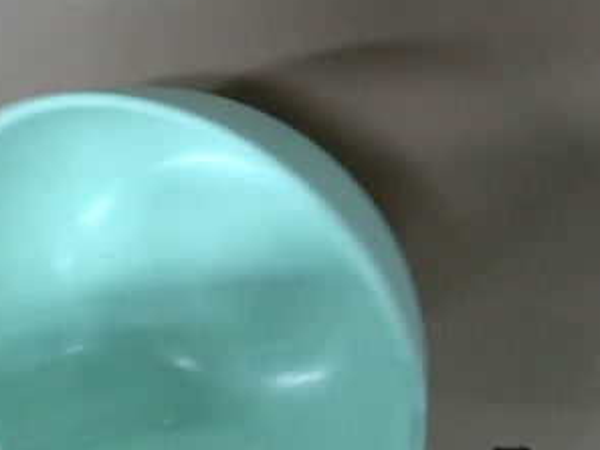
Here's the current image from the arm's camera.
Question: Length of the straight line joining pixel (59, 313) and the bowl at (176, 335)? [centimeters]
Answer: 3.5 cm

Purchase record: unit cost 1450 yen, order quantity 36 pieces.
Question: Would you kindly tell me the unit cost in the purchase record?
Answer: The unit cost in the purchase record is 1450 yen.

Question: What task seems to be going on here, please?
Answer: Unclear, possibly approaching a bowl.

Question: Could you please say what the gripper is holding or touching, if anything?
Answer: The gripper doesn't appear to be holding or touching anything in this view.

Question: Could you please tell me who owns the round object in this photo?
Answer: Sorry, the photo can't show that.

